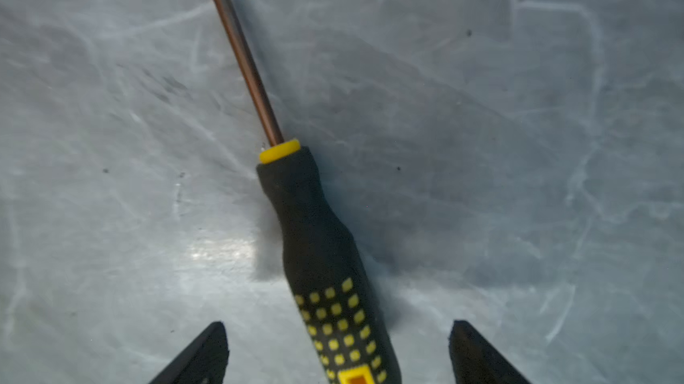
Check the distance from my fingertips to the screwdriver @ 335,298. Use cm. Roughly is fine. Measured from the fingertips, the screwdriver @ 335,298 is 2 centimetres away.
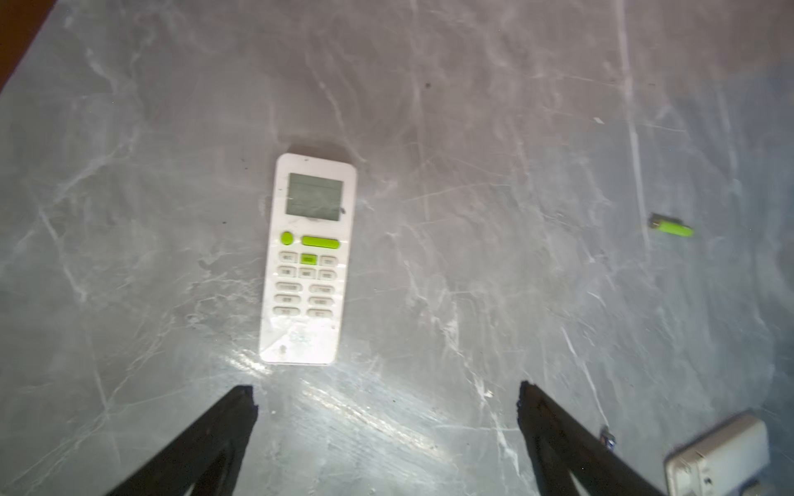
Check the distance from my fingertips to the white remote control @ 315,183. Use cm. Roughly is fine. Measured from the fingertips, the white remote control @ 315,183 is 15 centimetres away.
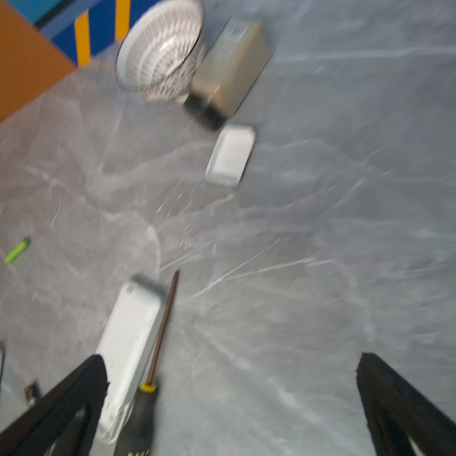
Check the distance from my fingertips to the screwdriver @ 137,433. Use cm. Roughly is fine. Measured from the fingertips, the screwdriver @ 137,433 is 18 centimetres away.
